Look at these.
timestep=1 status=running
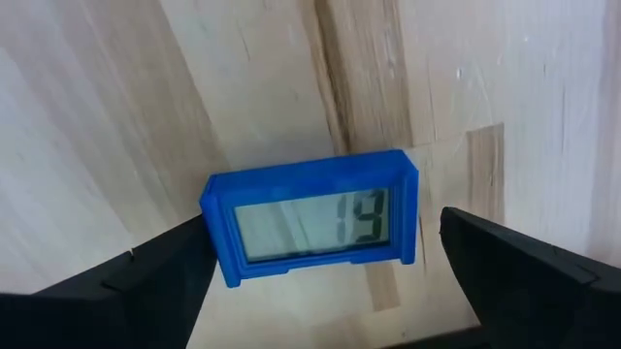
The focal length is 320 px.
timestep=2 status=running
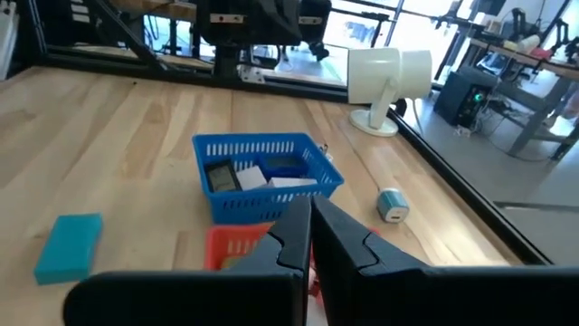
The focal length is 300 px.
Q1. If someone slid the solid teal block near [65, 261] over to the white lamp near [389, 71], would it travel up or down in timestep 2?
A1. Up

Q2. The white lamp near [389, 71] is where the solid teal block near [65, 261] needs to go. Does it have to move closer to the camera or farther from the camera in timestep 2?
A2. Farther

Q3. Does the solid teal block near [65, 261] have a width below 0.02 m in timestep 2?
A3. Nope

